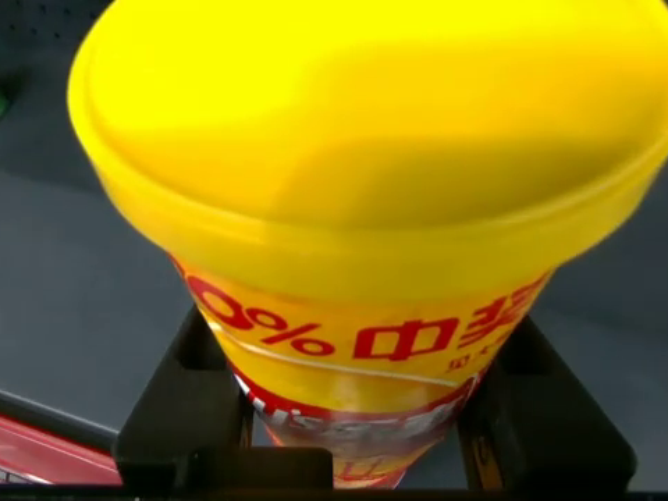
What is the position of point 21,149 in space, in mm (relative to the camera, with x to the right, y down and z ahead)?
(-237, -77, 333)

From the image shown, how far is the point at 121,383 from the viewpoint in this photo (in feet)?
0.759

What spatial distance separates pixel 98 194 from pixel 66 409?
0.151 m

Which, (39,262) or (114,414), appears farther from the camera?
(39,262)

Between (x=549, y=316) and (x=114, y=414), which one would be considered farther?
(x=549, y=316)

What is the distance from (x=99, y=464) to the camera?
215 mm

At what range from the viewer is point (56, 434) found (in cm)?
22.1

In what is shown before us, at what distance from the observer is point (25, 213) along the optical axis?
0.974 ft

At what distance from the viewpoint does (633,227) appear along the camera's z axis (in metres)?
0.308

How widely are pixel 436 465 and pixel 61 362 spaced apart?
199 millimetres

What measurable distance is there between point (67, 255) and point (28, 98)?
0.183 m

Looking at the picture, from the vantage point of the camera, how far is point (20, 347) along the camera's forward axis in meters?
0.241

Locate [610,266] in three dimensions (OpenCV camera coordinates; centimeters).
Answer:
(17.0, 1.0, 28.9)

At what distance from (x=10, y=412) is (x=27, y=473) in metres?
0.033

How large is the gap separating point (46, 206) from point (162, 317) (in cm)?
12.8

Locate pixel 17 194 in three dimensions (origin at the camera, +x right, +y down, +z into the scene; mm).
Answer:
(-221, -39, 307)

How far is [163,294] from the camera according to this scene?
0.869 feet

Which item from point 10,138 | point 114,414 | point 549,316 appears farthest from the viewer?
point 10,138

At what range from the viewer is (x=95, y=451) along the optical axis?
0.216m

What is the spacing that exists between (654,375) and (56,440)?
0.309 meters

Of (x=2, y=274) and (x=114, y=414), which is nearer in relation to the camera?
(x=114, y=414)

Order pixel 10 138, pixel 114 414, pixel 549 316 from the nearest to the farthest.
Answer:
pixel 114 414 < pixel 549 316 < pixel 10 138

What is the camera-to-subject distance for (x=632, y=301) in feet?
0.902
